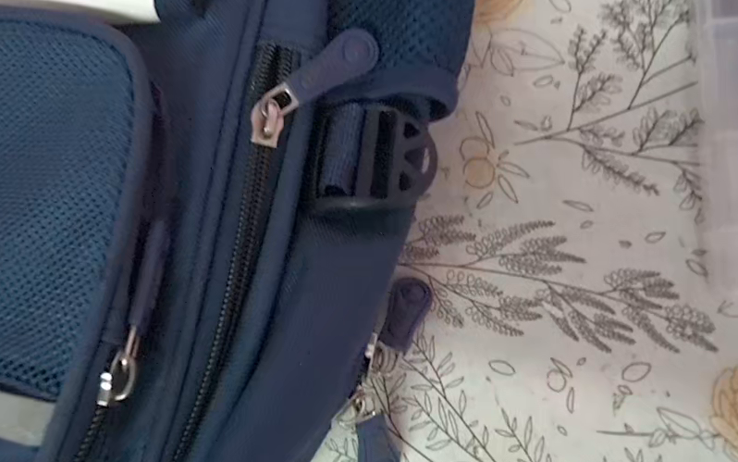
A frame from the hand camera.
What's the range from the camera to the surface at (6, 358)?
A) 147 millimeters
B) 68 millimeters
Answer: A)
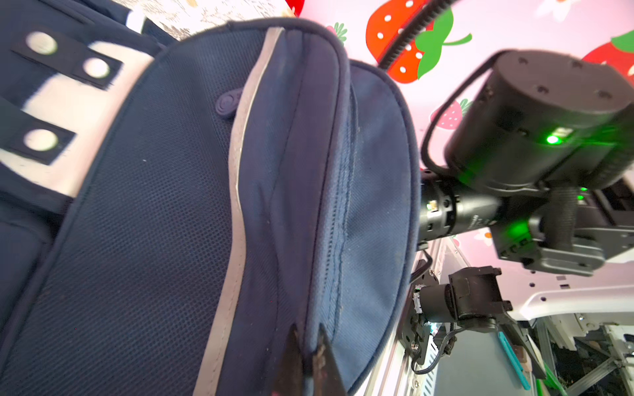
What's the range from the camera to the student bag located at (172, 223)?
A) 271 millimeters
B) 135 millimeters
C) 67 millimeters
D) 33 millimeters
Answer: B)
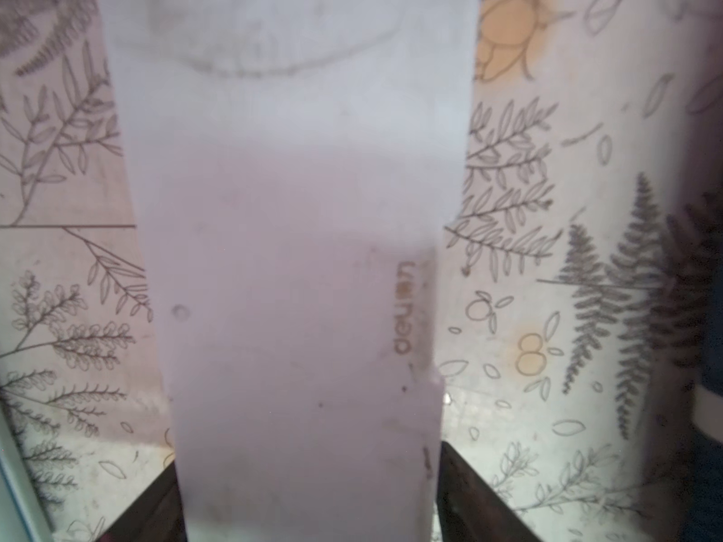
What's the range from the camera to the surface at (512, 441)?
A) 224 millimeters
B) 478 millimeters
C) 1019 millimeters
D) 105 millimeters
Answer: D)
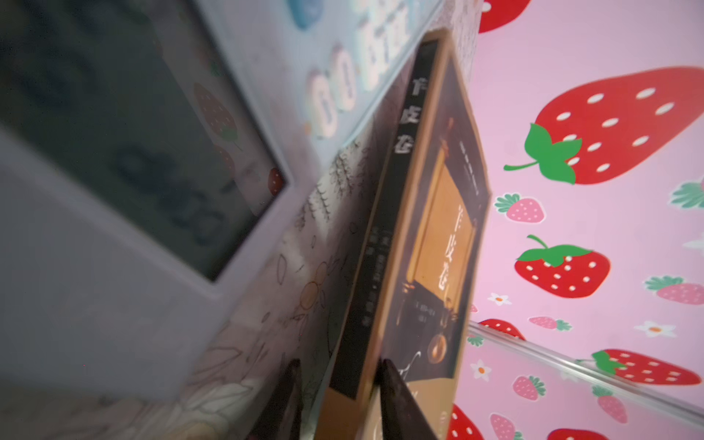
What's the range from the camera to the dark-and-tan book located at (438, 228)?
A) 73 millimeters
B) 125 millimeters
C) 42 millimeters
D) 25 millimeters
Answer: B)
